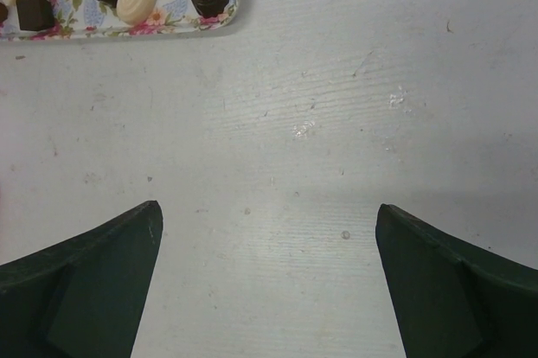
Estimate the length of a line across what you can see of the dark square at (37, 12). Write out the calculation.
Actual size ≈ 3.0 cm
Endpoints: (18, 15), (52, 10)
Size in the image = √((52 − 18)² + (15 − 10)²) = 34 px
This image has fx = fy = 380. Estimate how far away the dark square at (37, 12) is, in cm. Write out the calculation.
Depth = focal length × actual size / size in the image = 380 × 3.0 / 34 = 33.5 cm
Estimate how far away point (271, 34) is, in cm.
27.8
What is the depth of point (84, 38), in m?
0.33
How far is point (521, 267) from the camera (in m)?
0.09
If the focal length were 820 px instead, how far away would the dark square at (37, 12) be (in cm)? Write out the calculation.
Depth = focal length × actual size / size in the image = 820 × 3.0 / 34 = 72.4 cm
